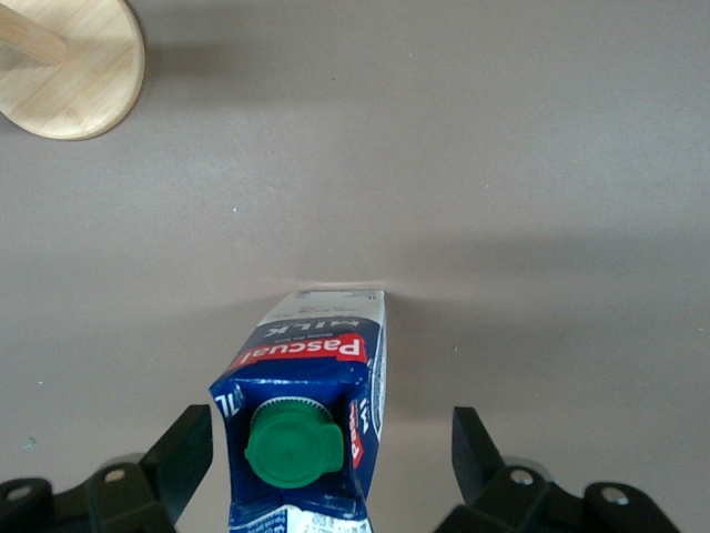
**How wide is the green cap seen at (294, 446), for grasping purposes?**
Something like 3.4 cm.

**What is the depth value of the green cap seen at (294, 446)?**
15.4 cm or so.

